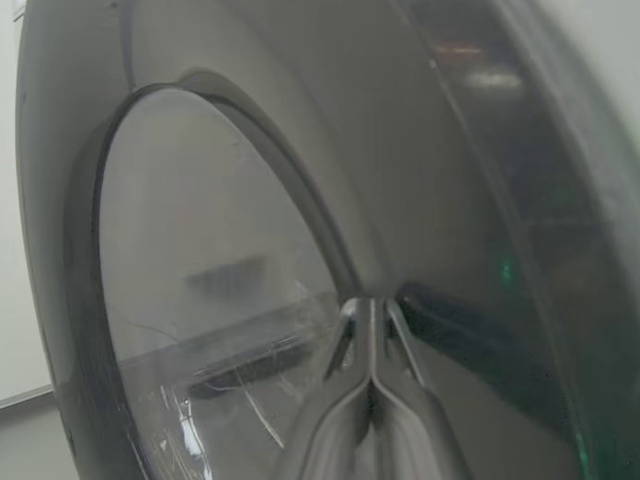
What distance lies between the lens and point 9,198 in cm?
96.3

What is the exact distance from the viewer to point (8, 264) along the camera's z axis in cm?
97.7

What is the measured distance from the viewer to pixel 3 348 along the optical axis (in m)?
0.988

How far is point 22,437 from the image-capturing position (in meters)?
0.960

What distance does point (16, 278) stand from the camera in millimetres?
985
